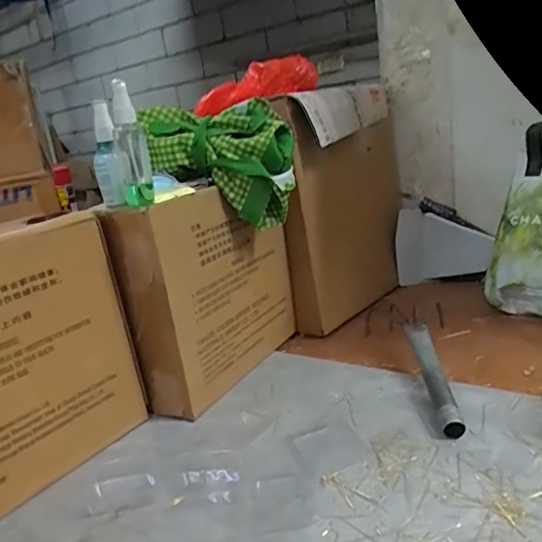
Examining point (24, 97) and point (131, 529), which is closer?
point (131, 529)

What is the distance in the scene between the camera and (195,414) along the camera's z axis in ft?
2.159

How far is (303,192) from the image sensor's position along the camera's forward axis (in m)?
0.793

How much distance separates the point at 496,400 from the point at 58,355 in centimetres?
50.3

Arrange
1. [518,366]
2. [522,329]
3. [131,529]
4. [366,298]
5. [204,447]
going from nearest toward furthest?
[131,529], [204,447], [518,366], [522,329], [366,298]

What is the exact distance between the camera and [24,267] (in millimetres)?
532

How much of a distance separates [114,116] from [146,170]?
7.0 cm

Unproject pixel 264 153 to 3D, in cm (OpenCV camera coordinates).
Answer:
(-0.9, -15.3, 67.1)

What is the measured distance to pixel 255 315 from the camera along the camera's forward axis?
0.769 m

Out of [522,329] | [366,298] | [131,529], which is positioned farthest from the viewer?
[366,298]

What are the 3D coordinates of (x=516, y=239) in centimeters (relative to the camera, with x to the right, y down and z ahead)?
(38.4, -4.9, 80.9)

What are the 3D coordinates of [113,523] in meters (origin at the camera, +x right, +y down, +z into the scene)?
(-0.153, 0.245, 0.502)

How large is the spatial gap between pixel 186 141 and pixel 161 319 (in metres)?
0.242

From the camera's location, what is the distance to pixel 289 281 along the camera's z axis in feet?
2.794

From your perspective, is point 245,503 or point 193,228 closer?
point 245,503

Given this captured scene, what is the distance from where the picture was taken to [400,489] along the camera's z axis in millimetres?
489

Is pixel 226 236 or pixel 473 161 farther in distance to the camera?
pixel 473 161

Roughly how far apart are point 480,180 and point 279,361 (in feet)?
1.720

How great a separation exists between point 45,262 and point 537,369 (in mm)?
619

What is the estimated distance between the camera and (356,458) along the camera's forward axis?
1.764 feet

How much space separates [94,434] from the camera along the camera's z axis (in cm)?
61.3

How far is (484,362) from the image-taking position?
71.8cm

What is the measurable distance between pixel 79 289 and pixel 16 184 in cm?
26.0
